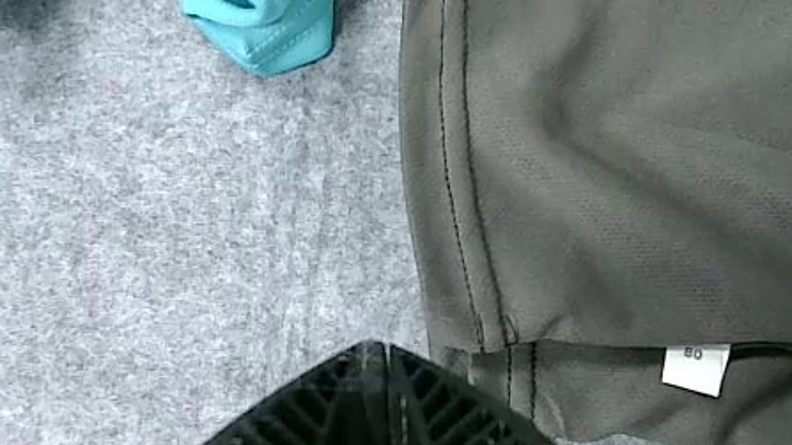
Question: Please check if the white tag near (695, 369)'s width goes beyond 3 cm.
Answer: no

